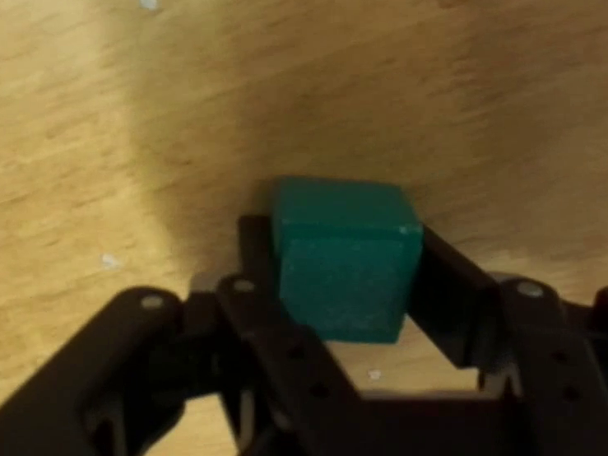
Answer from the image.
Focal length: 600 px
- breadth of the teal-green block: 3.3 centimetres
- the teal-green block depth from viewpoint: 14.0 centimetres
